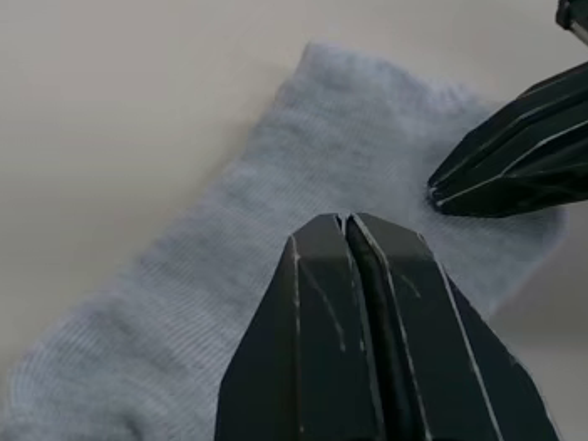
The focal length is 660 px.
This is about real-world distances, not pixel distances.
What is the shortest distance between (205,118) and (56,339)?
8.5cm

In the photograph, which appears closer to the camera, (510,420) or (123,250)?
(510,420)

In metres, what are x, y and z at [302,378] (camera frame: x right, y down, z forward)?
(0.001, 0.014, 0.062)

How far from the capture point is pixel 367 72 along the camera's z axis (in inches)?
8.50

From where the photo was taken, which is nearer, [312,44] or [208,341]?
[208,341]

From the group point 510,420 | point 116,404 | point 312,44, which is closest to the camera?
point 510,420

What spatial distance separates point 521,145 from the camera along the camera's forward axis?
0.176 meters

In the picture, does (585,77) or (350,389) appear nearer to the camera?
(350,389)

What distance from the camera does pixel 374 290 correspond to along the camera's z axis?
0.074 meters

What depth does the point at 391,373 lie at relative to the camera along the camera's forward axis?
0.211 ft

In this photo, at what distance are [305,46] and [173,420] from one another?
13.3cm

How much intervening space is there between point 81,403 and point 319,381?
0.299ft

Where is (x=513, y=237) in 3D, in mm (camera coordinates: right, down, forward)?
(64, 5, 193)

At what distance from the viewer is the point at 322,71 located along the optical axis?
21.7cm

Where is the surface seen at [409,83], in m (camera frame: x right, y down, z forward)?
(0.038, -0.045, 0.215)

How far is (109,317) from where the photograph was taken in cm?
15.1

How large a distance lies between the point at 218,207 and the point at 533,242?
9.3 cm

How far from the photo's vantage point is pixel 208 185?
0.613 feet

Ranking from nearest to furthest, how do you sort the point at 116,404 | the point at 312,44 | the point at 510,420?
1. the point at 510,420
2. the point at 116,404
3. the point at 312,44

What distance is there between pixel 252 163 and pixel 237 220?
2.2 cm

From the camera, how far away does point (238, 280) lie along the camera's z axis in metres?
0.166

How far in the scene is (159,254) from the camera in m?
0.167
